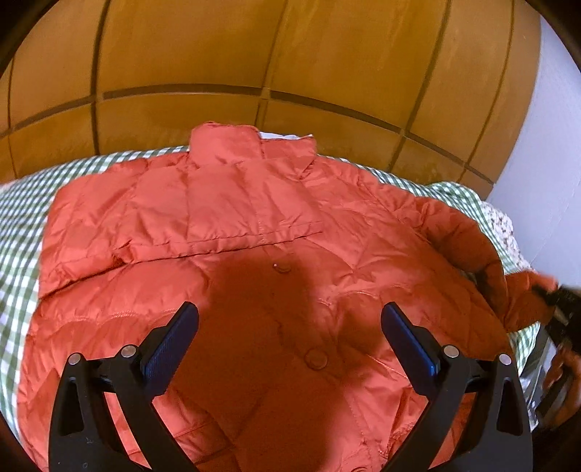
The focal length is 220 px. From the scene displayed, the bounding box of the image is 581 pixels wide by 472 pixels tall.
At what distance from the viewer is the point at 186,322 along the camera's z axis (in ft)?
0.30

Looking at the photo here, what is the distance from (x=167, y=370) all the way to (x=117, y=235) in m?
0.15

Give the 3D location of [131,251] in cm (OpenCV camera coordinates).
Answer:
(-13.5, 0.7, 15.9)

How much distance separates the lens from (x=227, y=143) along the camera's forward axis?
0.29 m

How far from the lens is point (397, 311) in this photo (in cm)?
9.5

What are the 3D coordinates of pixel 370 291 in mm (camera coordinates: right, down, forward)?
(80, 47, 203)

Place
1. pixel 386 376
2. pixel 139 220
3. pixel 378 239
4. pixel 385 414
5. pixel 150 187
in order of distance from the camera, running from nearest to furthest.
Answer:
pixel 385 414, pixel 386 376, pixel 139 220, pixel 150 187, pixel 378 239

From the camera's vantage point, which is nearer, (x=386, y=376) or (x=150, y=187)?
(x=386, y=376)

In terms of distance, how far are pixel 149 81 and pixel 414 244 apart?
56.3 cm

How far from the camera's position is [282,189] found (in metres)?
0.25

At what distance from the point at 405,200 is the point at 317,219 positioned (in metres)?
0.18

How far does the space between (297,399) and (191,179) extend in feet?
0.79

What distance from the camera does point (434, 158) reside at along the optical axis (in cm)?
57.5

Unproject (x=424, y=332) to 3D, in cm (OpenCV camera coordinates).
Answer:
(5.7, 3.8, 7.6)

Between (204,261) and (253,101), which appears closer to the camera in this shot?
(204,261)

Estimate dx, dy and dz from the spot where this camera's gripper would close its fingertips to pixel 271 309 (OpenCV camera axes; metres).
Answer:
(-0.013, 0.018, 0.041)

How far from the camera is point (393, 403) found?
4.72 inches

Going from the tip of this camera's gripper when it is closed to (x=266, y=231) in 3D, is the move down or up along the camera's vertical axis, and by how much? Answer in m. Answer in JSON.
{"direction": "up", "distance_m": 0.045}

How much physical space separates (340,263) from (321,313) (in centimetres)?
6.8

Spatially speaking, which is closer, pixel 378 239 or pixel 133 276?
pixel 133 276

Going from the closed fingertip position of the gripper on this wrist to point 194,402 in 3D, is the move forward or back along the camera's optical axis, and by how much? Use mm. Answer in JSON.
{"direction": "back", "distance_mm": 26}

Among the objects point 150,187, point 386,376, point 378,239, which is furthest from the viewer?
point 378,239

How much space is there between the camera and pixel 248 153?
0.984 feet

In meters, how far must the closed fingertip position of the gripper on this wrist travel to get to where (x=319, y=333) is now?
0.05

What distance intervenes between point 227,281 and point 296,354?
0.08m

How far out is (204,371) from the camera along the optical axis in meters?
0.12

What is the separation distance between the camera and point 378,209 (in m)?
0.31
